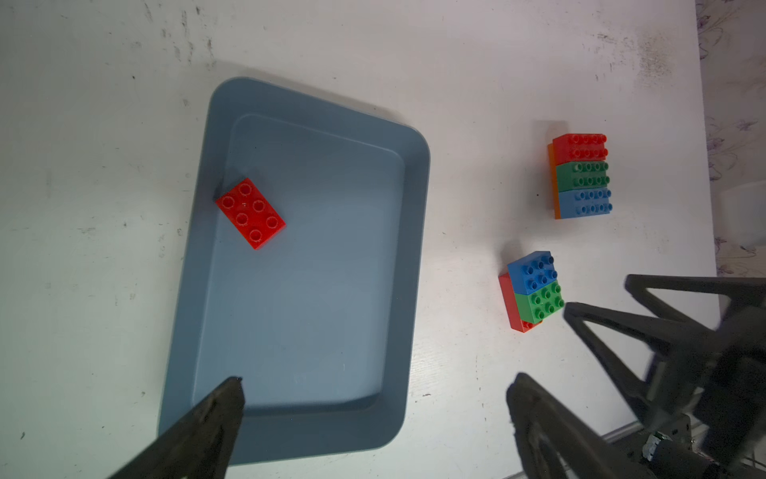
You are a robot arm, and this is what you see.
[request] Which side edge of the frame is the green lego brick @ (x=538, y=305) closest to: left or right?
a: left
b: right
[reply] b
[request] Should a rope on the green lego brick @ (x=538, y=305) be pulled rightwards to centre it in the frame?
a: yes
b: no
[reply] b
